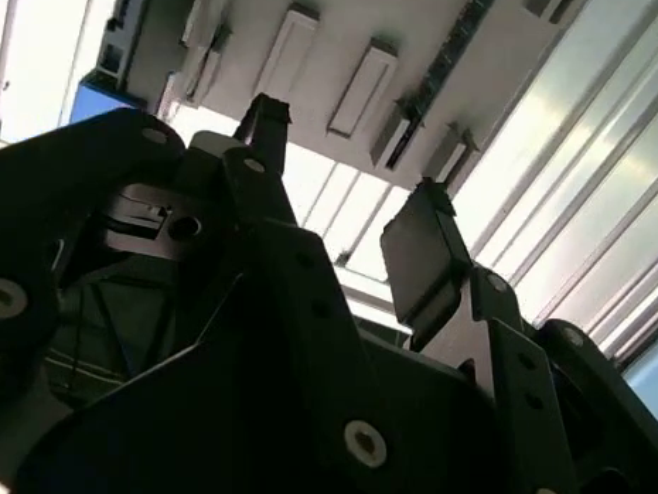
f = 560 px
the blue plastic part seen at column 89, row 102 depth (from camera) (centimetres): 16.7
